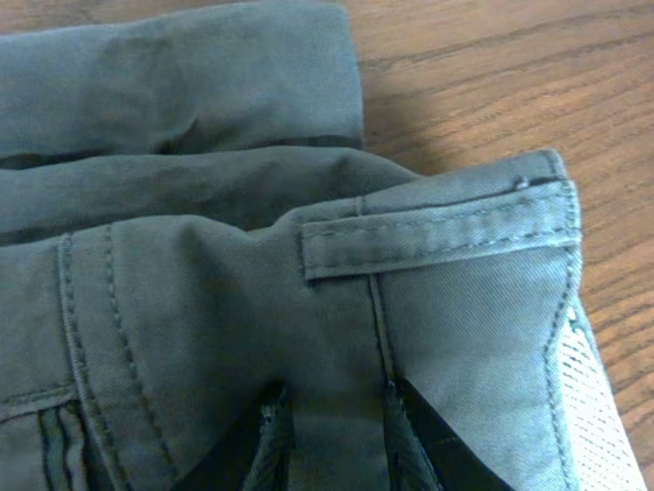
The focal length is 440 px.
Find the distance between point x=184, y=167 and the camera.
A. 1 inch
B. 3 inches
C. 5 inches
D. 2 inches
C.
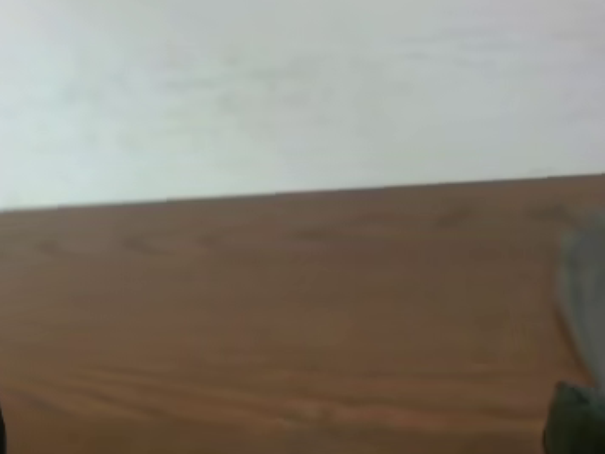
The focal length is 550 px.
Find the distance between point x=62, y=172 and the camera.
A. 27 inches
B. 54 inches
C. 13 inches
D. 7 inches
A.
